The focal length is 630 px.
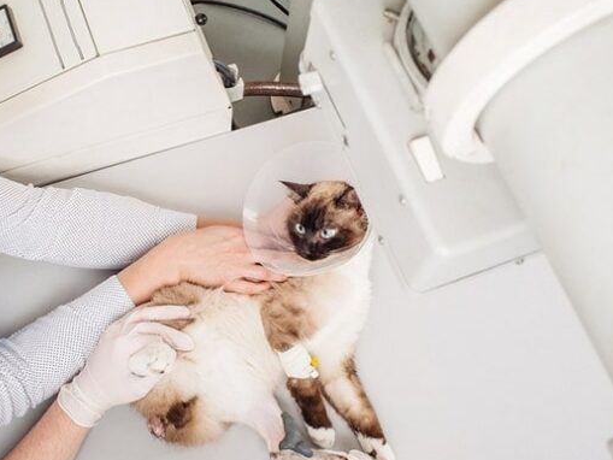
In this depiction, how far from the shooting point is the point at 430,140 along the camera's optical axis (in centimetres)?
48

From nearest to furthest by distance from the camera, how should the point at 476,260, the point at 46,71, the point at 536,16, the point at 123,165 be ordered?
the point at 536,16 → the point at 476,260 → the point at 46,71 → the point at 123,165

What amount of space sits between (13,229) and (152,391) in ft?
1.08

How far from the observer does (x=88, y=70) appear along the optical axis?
0.88 meters

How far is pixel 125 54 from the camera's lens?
0.90 metres

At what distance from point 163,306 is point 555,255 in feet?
2.33

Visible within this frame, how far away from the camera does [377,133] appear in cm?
49

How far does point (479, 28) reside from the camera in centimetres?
36

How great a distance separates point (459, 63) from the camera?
14.5 inches

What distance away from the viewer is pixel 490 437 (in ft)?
3.17

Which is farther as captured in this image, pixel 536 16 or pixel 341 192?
pixel 341 192

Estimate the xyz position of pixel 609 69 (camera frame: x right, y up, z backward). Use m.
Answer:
(0.16, 0.08, -0.34)

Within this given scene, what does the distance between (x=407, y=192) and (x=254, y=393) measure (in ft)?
2.07

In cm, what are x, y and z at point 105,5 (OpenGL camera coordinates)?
(-30, 33, -91)

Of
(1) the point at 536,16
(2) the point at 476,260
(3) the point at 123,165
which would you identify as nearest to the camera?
(1) the point at 536,16

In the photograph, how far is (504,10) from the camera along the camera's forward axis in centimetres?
35

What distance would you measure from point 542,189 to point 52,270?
2.87 ft

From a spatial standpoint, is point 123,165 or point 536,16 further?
point 123,165

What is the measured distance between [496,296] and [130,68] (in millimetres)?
673

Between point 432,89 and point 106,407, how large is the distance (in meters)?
0.72

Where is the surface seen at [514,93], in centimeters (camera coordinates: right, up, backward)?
(12, 8, -36)

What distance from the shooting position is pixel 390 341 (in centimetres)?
102
